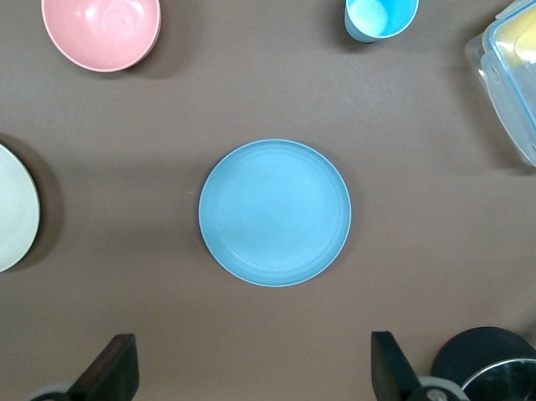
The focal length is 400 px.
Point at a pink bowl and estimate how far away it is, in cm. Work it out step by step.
Position in the image: (102, 7)
Edge pixels: (41, 8), (160, 8)
Size in the image = 160 − 41 = 119 px
Actual size ≈ 13.5 cm
Distance from the camera = focal length × actual size ÷ size in the image = 400 × 13.5 ÷ 119 = 45.4 cm
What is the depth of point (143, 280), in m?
0.561
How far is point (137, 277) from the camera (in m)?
0.560
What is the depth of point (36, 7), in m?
0.500
